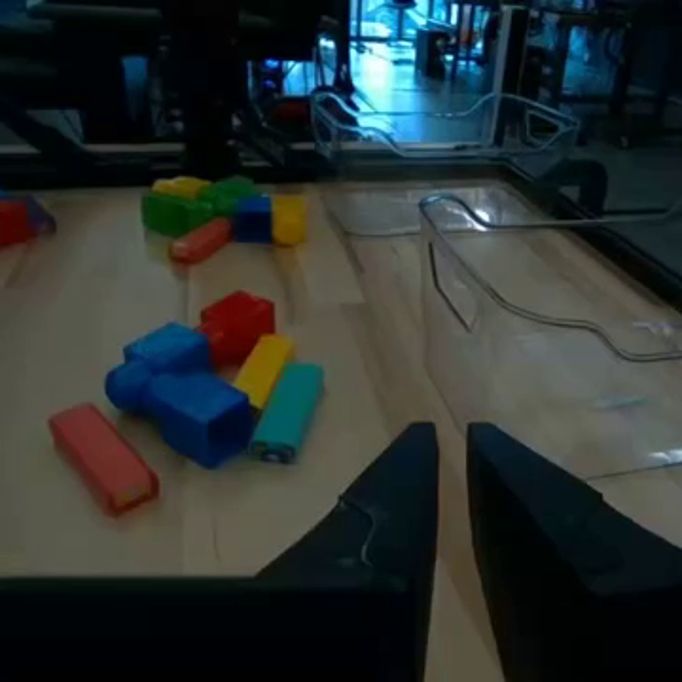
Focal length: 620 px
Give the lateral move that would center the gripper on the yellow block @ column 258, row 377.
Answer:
Left: 9.2 cm
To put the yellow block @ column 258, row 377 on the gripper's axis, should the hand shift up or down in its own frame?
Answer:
Down
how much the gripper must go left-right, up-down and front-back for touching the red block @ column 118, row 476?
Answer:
Left: 14.3 cm, then down: 10.6 cm, then forward: 15.5 cm
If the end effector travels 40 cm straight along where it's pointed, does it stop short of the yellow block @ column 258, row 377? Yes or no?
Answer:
No
